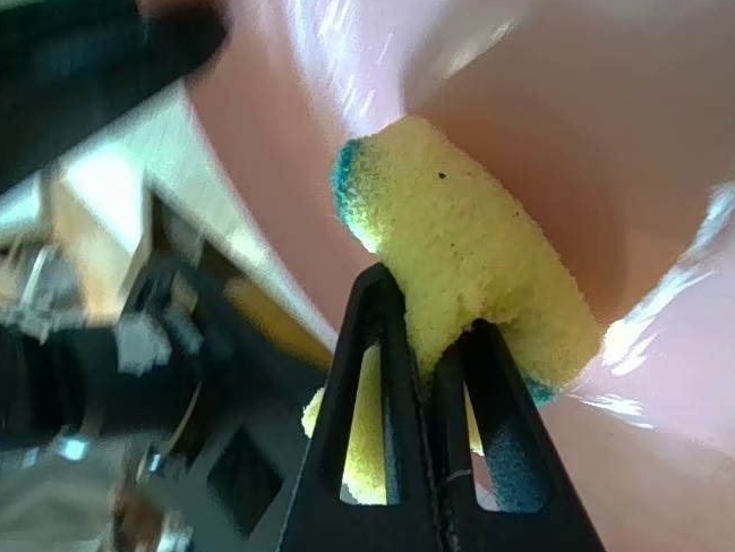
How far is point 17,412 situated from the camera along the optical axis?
384mm

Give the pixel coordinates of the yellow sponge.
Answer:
[461,240]

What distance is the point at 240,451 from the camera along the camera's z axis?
1.581 ft

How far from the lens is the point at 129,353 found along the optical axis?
0.452 metres

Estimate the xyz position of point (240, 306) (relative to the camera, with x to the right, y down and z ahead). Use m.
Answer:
(-0.086, 0.021, 0.487)

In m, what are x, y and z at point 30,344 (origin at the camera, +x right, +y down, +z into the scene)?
(-0.193, 0.039, 0.408)

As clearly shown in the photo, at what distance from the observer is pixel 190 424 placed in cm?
48.5

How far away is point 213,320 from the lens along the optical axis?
48.8 cm

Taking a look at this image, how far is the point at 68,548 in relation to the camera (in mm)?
1143

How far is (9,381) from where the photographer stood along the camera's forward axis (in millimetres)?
381

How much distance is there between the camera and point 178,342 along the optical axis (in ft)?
1.579
